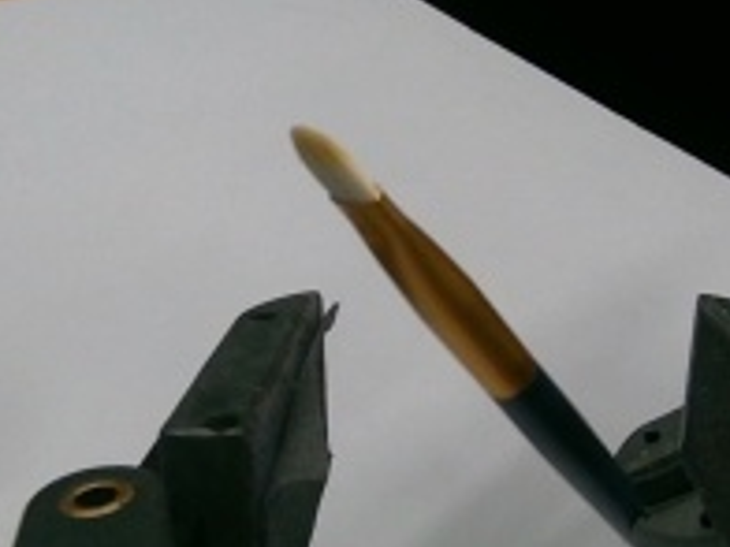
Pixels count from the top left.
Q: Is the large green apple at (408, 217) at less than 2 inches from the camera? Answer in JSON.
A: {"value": null}
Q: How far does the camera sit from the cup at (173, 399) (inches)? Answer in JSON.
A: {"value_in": null}
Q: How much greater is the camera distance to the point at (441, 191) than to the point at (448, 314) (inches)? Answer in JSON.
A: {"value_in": 10.7}
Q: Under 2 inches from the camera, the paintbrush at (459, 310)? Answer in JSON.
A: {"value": false}
